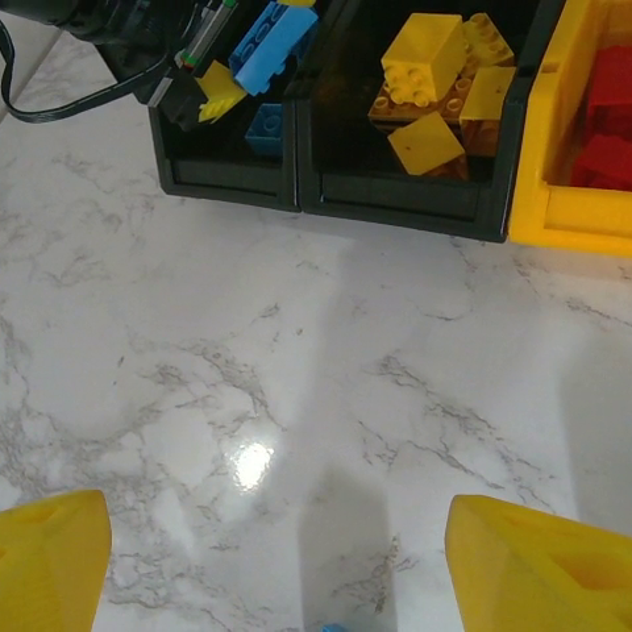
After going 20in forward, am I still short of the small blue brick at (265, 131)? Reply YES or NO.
NO
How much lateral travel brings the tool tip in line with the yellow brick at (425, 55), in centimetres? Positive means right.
+8.1
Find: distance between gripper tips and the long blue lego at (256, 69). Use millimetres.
259
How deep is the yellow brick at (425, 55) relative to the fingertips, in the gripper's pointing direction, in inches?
10.0
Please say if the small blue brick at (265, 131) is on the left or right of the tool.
left
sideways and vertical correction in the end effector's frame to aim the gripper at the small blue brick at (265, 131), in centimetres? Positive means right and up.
-1.1, +4.1
